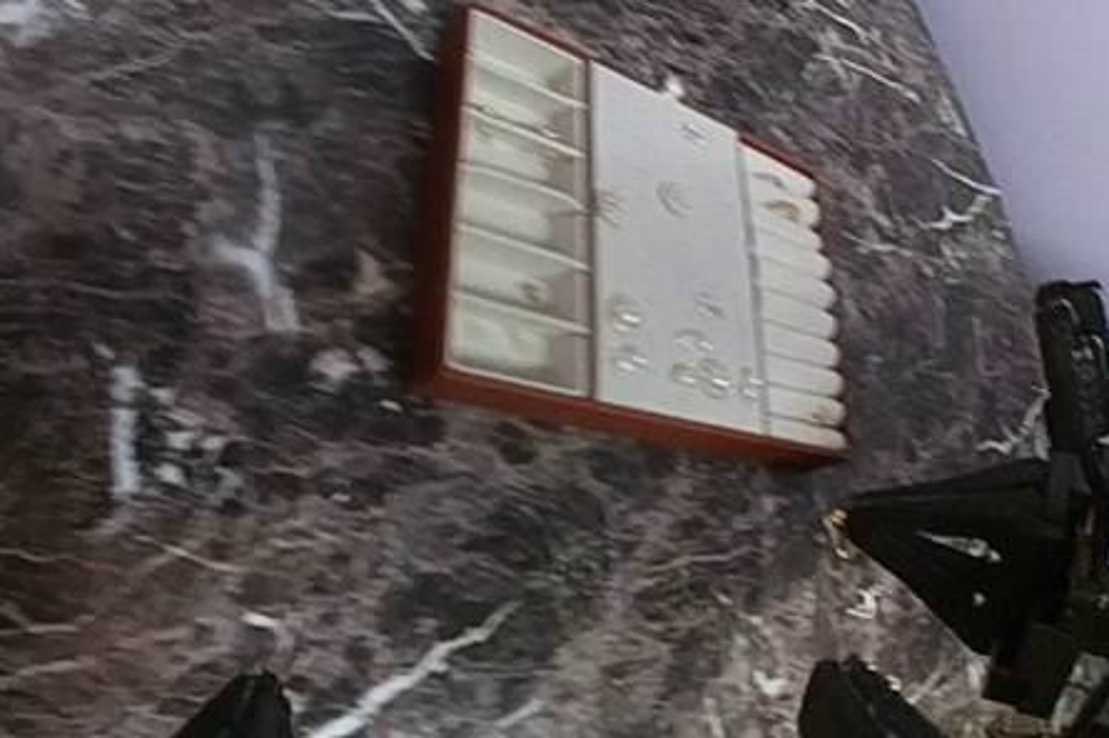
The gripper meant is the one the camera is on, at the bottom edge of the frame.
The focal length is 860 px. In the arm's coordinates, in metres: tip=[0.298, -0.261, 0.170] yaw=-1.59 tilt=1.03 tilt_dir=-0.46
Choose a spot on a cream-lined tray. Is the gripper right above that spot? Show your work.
Cream-lined tray: pixel (629, 270)
Going straight down, the gripper lands at: (221, 672)
Error right in the image: about 0.133 m
Error up in the image: about 0.150 m
Image right, in the arm's axes = (cos(yaw), sin(yaw)) = (cos(-1.59), sin(-1.59)) = (-0.019, -1.000)
Image up, in the arm's axes = (-sin(yaw), cos(yaw)) = (1.000, -0.019)
Move = error right * image right + error up * image up = 0.133 * (-0.019, -1.000) + 0.150 * (1.000, -0.019) = (0.147, -0.136) m
Goal = tip + move = (0.298, -0.261) + (0.147, -0.136) = (0.445, -0.397) m
Length of the move = sqrt(0.147^2 + (-0.136)^2) = 0.200 m
Lined up (within 0.02 m)? 0.200 >= 0.02, so no
